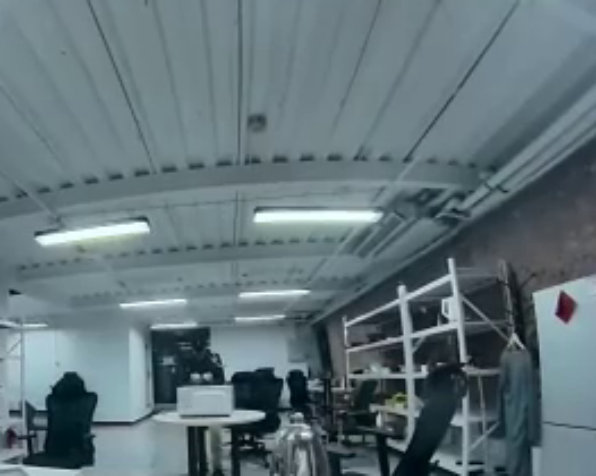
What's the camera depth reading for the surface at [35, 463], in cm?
161 cm
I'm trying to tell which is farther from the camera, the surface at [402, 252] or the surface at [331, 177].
The surface at [402, 252]
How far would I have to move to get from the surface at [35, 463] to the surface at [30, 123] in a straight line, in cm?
256 cm
